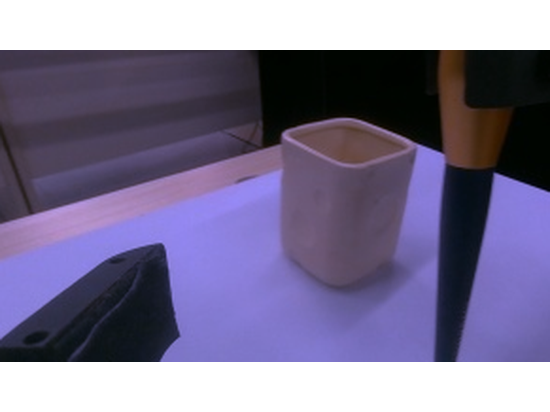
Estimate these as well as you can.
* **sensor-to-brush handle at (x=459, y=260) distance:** 15.0 cm
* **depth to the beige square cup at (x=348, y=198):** 27.5 cm
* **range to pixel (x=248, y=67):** 179.0 cm
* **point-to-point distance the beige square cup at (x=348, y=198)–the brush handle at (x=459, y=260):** 13.0 cm
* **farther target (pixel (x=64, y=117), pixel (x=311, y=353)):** pixel (x=64, y=117)
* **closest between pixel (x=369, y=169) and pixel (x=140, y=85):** pixel (x=369, y=169)
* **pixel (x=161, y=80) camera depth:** 156.3 cm
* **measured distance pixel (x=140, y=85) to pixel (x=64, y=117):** 26.8 cm
